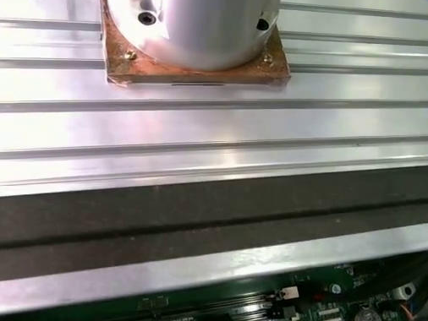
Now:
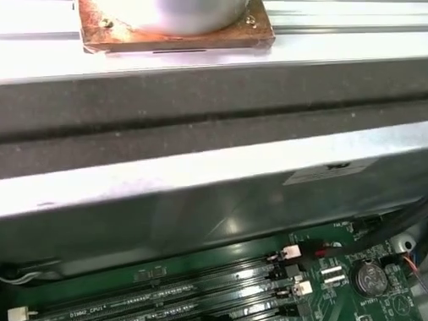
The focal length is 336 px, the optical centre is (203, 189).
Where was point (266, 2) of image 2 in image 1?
[283, 40]
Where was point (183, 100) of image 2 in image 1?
[189, 210]
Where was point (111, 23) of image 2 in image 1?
[135, 55]
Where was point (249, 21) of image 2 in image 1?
[266, 59]
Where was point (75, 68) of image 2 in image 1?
[98, 96]
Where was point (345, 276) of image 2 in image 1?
[342, 319]
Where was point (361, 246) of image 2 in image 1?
[357, 296]
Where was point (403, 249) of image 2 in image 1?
[402, 295]
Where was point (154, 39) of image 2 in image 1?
[174, 72]
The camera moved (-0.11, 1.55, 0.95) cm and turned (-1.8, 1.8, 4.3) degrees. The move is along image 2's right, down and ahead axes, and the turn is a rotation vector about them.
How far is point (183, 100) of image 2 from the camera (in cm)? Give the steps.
Match in image 1: (189, 210)
Lens distortion: small
Corrected for the turn = (189, 210) rotated by (1.8, -1.8, -4.3) degrees = (180, 201)
Shift in y = 201 − 100 = 101 px
Pixels from centre = 201 − 189 = 12 px
Depth = (focal length × move down − pixels from centre × move ahead) ÷ shift = (336 × 1.55 − 12 × 0.95) ÷ 101 = (520.8 − 11.4) ÷ 101 = 509.4 ÷ 101 = 5.0 cm
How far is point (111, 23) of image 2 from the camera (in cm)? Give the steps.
Match in image 1: (135, 55)
Lens distortion: small
Corrected for the turn = (135, 55) rotated by (1.8, -1.8, -4.3) degrees = (112, 48)
Shift in y = 48 − 23 = 25 px
Pixels from centre = 48 − 189 = -141 px
Depth = (focal length × move down − pixels from centre × move ahead) ÷ shift = (336 × 1.55 − (-141) × 0.95) ÷ 25 = (520.8 − (-133.95)) ÷ 25 = 654.75 ÷ 25 = 26.2 cm
